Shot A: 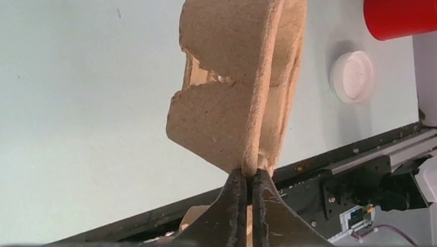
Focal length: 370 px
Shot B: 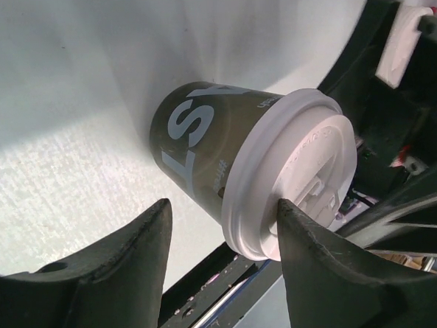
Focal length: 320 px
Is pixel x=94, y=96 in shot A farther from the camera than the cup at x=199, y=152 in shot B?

yes

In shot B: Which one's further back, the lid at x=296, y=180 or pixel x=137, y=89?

pixel x=137, y=89

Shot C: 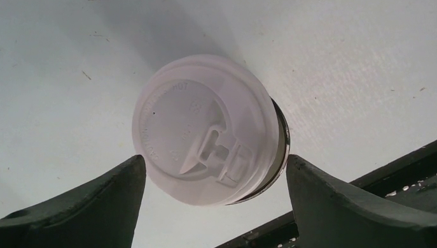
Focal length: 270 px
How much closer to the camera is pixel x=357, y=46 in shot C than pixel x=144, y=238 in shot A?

0.238m

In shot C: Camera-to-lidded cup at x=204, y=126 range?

0.151m

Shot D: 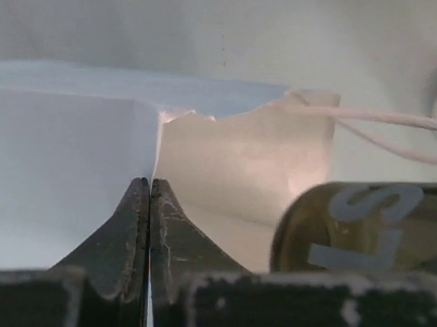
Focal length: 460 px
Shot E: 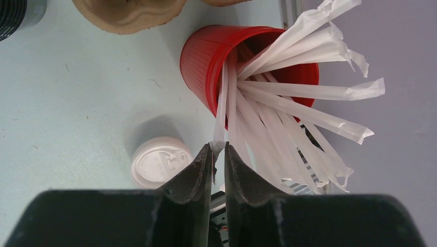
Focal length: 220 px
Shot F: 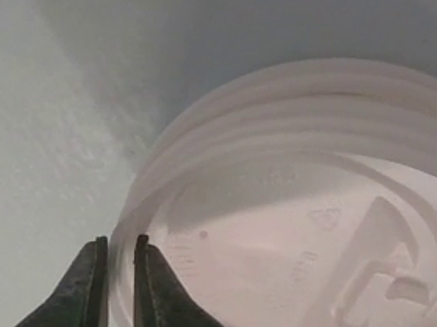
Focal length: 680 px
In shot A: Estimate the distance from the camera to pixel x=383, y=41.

0.720m

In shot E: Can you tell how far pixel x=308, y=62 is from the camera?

0.195m

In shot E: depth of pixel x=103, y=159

0.326m

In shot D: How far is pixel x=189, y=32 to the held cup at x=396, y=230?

0.383m

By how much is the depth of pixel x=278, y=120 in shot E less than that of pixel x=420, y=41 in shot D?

0.347m

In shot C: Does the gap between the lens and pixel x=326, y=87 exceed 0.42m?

no

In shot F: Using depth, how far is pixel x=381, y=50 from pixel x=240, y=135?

0.036m

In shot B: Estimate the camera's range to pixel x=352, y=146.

0.161m

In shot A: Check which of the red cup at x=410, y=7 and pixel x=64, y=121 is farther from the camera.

the red cup at x=410, y=7

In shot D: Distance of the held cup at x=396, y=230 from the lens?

0.160m

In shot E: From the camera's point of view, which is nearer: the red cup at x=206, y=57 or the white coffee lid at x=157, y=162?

the red cup

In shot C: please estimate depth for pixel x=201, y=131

0.152m

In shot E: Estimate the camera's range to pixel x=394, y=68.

0.277m

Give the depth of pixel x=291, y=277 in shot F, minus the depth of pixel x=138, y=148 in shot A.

-0.287m

